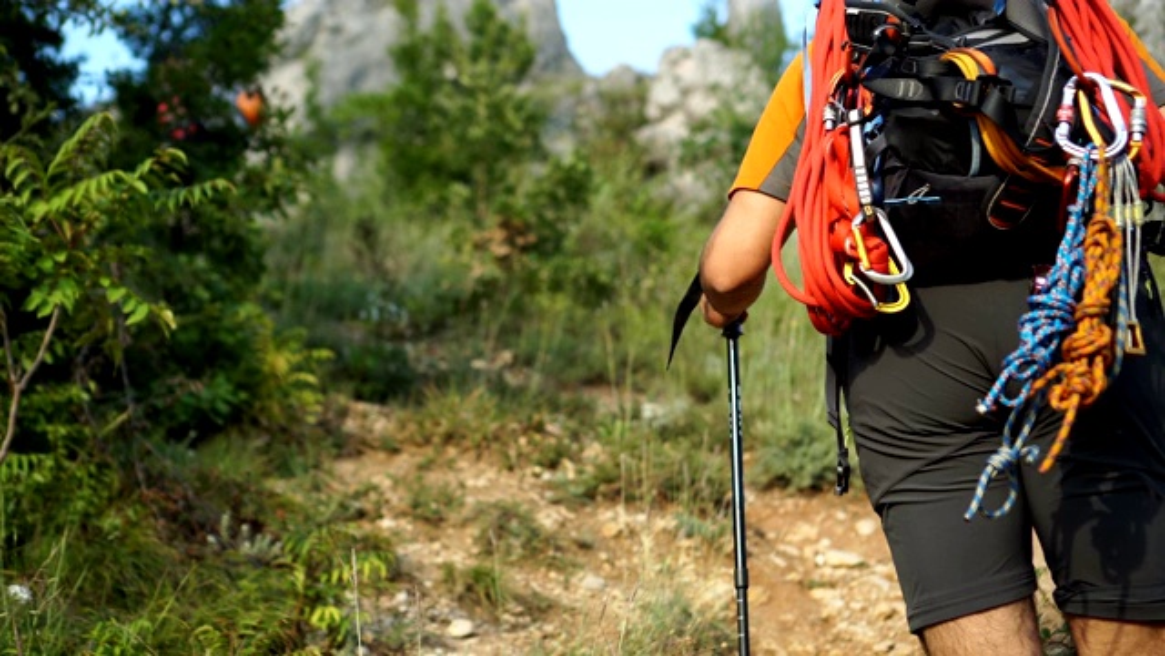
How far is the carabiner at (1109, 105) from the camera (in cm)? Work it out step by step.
Endpoints: (1054, 129), (1144, 129)
Actual size ≈ 15.1 cm
Apparent size = 1144 - 1054 = 90 px
Focal length ≈ 1260 px
Distance from the camera = focal length · actual size / apparent size = 1260 · 15.1 / 90 = 211.4 cm
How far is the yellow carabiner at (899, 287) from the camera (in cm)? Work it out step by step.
Endpoints: (894, 260), (879, 312)
Actual size ≈ 9.6 cm
Apparent size = √((894 - 879)² + (312 - 260)²) = 54 px
Distance from the camera = focal length · actual size / apparent size = 1260 · 9.6 / 54 = 224.0 cm
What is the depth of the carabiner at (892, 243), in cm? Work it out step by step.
Endpoints: (857, 214), (894, 285)
Actual size ≈ 14.1 cm
Apparent size = √((894 - 857)² + (285 - 214)²) = 80 px
Distance from the camera = focal length · actual size / apparent size = 1260 · 14.1 / 80 = 222.1 cm
